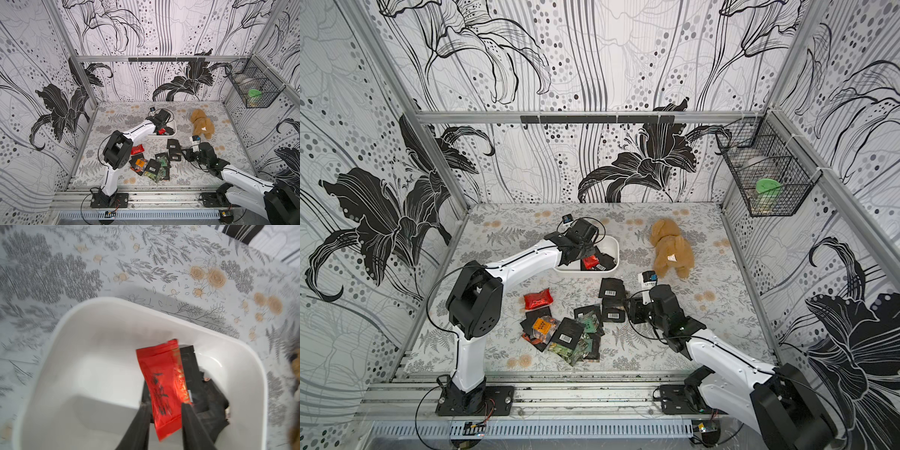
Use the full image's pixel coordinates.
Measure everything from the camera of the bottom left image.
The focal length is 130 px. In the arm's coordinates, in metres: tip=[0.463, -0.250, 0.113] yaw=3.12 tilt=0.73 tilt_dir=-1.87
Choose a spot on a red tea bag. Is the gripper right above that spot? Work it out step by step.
Red tea bag: pixel (162, 380)
Where the gripper would land: (151, 395)
Gap right in the picture: about 0.014 m
Gap up in the picture: about 0.015 m
Picture right, in the arm's axes = (cos(yaw), sin(yaw)) = (cos(3.12), sin(3.12)) = (-1.000, 0.022)
Picture up, in the arm's axes = (-sin(yaw), cos(yaw)) = (-0.022, -1.000)
Move = gap right * picture right + gap up * picture up = 0.014 * (-1.000, 0.022) + 0.015 * (-0.022, -1.000) = (-0.014, -0.015) m
Goal = tip + move = (0.463, -0.250) + (-0.014, -0.015) = (0.449, -0.265) m
Length of the move = sqrt((-0.014)^2 + (-0.015)^2) = 0.021 m
Lined up (within 0.02 m)? 0.021 >= 0.02, so no
